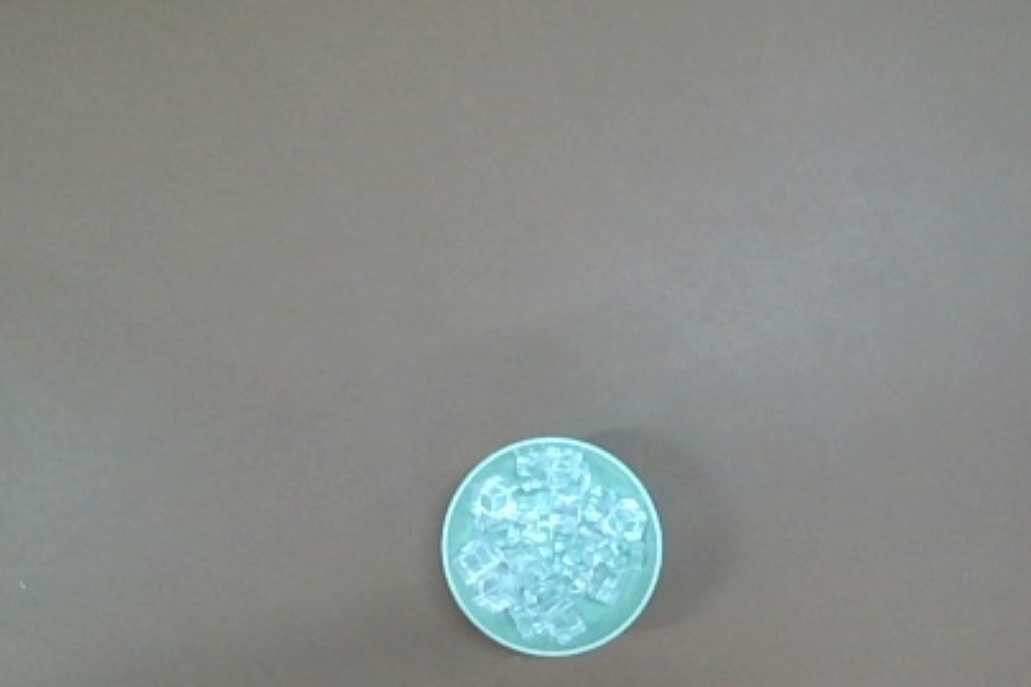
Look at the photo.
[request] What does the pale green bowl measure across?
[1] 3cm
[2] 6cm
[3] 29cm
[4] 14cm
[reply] 4
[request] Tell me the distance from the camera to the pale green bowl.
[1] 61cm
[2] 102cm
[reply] 1
